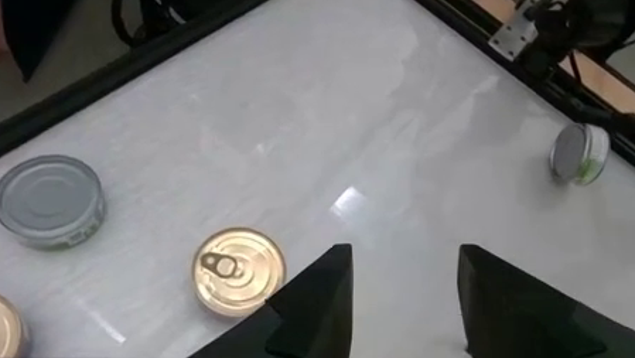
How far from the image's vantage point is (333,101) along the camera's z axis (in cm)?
61.1

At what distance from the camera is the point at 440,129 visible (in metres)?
0.631

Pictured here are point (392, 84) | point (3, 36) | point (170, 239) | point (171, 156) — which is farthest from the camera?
point (3, 36)

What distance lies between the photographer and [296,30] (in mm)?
660

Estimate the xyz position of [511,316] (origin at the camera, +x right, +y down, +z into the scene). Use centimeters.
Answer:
(3.2, 2.2, 7.1)

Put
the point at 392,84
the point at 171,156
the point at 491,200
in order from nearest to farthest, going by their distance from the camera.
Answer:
1. the point at 171,156
2. the point at 491,200
3. the point at 392,84

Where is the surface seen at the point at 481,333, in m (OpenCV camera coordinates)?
(0.032, 0.030, 0.087)

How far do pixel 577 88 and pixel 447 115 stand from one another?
0.856 ft

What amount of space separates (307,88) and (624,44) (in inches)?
29.14

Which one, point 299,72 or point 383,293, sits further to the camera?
point 299,72

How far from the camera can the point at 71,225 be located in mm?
430

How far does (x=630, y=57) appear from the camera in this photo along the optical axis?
93.8cm

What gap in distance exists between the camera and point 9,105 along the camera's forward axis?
1.415 metres

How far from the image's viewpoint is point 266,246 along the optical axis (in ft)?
1.460

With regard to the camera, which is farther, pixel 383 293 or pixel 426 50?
pixel 426 50

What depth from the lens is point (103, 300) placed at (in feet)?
1.422

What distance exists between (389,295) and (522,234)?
211 millimetres

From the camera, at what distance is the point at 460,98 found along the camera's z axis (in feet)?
2.202

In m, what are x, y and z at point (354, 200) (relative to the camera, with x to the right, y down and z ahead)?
(0.045, 0.025, 0.544)

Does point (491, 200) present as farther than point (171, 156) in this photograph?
Yes

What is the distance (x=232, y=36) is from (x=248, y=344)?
0.612 metres

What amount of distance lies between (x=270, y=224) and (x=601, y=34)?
0.524 m

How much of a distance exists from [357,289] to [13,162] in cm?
36.8
